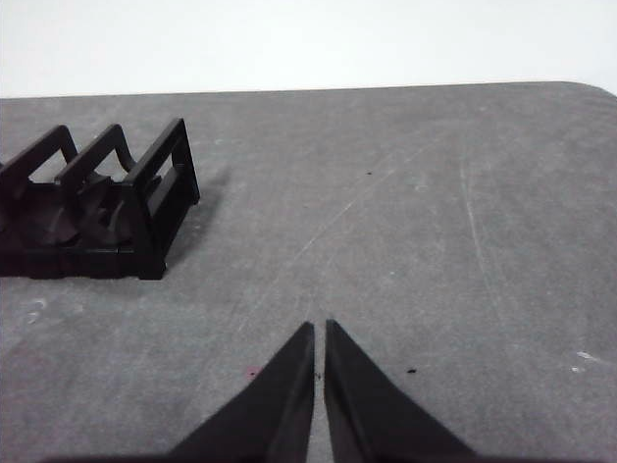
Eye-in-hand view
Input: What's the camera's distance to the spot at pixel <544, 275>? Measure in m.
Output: Roughly 0.31 m.
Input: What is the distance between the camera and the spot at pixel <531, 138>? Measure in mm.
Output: That's 506 mm.
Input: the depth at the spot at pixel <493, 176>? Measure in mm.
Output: Close to 435 mm.
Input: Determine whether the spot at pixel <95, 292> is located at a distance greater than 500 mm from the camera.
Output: No
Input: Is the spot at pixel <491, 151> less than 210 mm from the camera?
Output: No
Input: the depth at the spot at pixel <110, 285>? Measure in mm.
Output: Approximately 319 mm.
